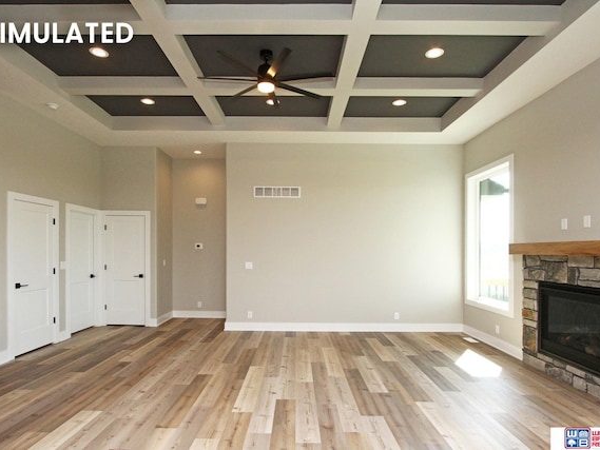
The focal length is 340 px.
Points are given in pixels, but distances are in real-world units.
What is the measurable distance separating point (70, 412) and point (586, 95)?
5520mm

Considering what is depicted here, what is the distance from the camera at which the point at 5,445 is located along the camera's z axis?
2410 millimetres

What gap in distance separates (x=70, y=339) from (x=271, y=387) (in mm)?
3560

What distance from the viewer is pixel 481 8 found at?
9.65 feet

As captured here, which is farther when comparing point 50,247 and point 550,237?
point 50,247

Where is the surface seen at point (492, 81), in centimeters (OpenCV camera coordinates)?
(217, -161, 388)

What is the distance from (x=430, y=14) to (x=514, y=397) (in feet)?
11.5

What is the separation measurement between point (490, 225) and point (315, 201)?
272cm

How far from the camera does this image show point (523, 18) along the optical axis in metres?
2.90

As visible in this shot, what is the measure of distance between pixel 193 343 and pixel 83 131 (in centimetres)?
367

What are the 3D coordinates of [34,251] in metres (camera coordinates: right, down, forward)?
(-3.50, 0.35, 4.54)

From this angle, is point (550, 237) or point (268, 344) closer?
point (550, 237)

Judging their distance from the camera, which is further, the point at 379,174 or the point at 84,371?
the point at 379,174

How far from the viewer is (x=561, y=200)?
3.69 meters

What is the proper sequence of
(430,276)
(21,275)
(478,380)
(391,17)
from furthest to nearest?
1. (430,276)
2. (21,275)
3. (478,380)
4. (391,17)

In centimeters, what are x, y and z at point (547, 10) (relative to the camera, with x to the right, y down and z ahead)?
(206, -179, 288)

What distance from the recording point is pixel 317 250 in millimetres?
5797

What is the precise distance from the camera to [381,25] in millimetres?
2990

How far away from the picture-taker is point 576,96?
348cm

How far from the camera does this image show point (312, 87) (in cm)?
415

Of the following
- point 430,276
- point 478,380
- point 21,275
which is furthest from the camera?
point 430,276

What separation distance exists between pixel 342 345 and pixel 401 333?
4.05ft

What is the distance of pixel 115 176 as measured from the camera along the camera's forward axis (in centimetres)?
610
